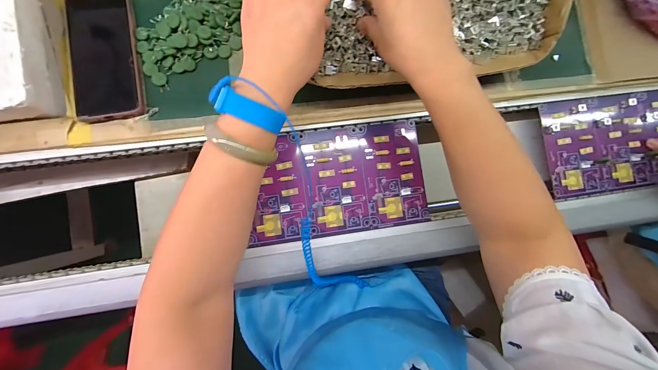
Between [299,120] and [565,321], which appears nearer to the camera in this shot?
[565,321]

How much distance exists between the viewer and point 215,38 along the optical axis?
0.363 m

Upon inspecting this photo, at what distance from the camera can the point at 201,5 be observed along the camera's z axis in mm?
358

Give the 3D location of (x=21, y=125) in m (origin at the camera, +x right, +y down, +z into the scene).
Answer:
(-0.391, -0.076, 0.352)

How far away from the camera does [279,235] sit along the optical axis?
0.371 metres

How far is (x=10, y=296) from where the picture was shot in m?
0.333

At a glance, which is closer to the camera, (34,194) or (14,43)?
(14,43)

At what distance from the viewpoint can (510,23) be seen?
358 millimetres

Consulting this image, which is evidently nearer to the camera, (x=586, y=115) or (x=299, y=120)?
(x=299, y=120)

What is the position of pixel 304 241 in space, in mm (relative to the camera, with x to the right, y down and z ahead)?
(-29, 66, 324)

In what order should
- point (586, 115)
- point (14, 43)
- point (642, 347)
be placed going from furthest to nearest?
point (586, 115) > point (14, 43) > point (642, 347)

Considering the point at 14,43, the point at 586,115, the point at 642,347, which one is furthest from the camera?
the point at 586,115

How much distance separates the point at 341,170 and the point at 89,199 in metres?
1.086

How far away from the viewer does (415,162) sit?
39.4 centimetres

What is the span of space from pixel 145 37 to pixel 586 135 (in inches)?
25.27

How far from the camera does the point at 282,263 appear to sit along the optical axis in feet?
1.205

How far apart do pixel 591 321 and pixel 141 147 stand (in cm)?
49.9

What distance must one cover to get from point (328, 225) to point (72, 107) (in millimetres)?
354

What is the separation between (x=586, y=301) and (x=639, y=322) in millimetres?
851

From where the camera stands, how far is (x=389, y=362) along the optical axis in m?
0.256

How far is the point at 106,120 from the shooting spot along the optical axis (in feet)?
1.143

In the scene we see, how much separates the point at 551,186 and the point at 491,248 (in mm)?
196

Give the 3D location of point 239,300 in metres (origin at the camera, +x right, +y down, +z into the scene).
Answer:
(-0.173, 0.223, 0.537)
